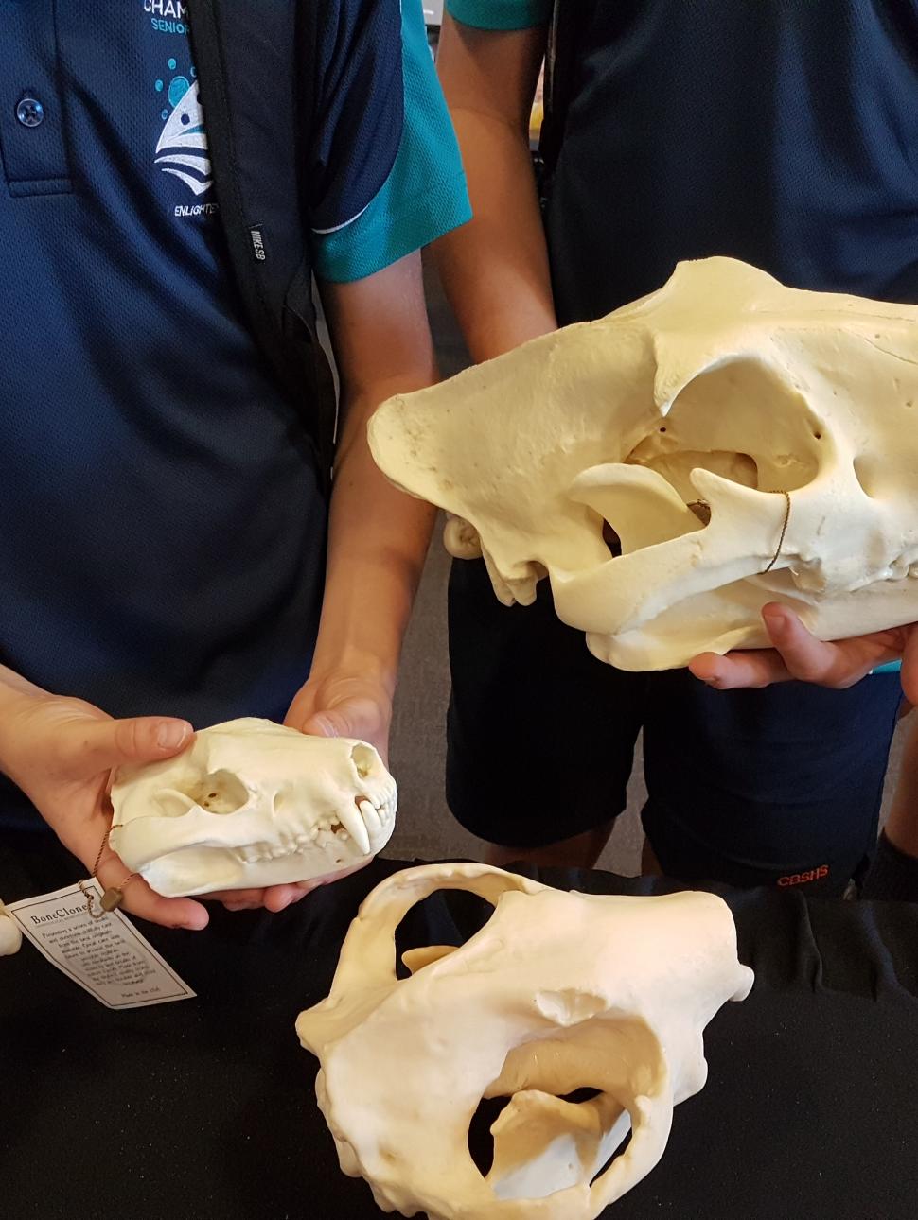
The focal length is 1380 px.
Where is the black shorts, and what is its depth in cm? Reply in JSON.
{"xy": [696, 750], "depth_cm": 88.0}
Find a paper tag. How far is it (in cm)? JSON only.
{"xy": [97, 948], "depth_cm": 67.9}
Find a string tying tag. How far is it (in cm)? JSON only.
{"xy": [109, 893], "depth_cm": 64.1}
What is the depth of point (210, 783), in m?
0.64
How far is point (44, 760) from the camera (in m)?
0.64
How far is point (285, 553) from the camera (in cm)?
78.0
